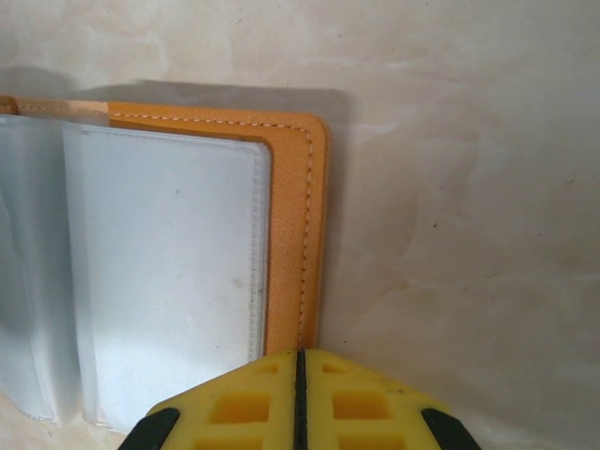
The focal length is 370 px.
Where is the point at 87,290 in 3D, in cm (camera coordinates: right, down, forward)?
(-6.2, 1.8, 10.7)

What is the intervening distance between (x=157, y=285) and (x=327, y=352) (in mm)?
48

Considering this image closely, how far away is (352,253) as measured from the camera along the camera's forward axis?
87 mm

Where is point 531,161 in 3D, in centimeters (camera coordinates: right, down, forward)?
(4.4, -1.3, 7.0)

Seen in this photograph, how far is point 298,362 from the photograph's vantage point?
8.2cm

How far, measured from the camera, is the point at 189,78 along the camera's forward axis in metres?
0.09

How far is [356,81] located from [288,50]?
17 millimetres

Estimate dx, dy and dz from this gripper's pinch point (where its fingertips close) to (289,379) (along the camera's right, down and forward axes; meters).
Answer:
(-0.003, -0.005, -0.020)

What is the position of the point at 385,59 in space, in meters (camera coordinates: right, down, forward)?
(0.018, -0.035, 0.075)

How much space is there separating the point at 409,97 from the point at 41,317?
0.378 feet

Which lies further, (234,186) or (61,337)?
(61,337)

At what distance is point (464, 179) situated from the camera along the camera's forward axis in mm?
75

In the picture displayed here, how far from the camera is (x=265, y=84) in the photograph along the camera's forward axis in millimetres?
86

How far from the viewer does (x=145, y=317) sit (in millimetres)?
102

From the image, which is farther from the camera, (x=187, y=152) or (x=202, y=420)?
(x=187, y=152)

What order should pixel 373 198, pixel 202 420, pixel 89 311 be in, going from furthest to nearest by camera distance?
1. pixel 89 311
2. pixel 373 198
3. pixel 202 420

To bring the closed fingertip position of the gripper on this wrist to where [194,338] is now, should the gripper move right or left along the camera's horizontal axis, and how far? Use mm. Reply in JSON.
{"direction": "left", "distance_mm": 29}

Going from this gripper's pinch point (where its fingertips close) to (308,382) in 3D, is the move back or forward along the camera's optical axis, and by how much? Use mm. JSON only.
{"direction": "back", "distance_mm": 21}

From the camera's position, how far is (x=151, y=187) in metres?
0.09

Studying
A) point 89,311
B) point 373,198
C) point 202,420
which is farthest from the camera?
point 89,311

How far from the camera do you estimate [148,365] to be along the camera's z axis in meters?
0.11

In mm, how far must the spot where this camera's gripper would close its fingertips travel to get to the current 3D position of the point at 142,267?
50

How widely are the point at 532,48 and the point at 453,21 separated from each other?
0.01m

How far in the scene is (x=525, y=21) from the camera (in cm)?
6.6

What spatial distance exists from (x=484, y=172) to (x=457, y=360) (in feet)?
0.14

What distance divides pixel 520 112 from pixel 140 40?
0.302 ft

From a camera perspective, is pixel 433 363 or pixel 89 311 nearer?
pixel 433 363
